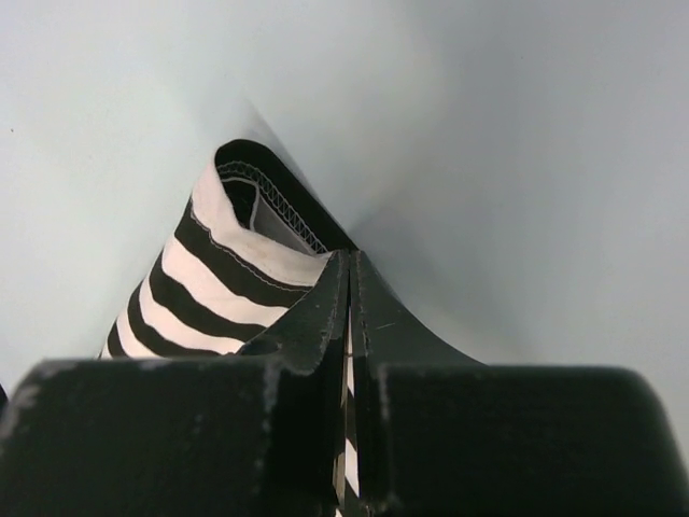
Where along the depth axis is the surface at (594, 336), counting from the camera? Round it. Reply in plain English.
From the viewpoint of this photo, the surface at (594, 336) is 14 centimeters away.
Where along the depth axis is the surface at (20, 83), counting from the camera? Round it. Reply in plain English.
From the viewpoint of this photo, the surface at (20, 83) is 27 centimeters away.
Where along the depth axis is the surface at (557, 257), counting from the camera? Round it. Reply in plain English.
From the viewpoint of this photo, the surface at (557, 257) is 14 centimeters away.
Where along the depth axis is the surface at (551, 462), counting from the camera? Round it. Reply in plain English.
From the viewpoint of this photo, the surface at (551, 462) is 4 centimeters away.
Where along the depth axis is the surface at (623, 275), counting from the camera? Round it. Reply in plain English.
From the viewpoint of this photo, the surface at (623, 275) is 13 centimeters away.
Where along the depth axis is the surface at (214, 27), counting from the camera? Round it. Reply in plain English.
From the viewpoint of this photo, the surface at (214, 27) is 19 centimeters away.
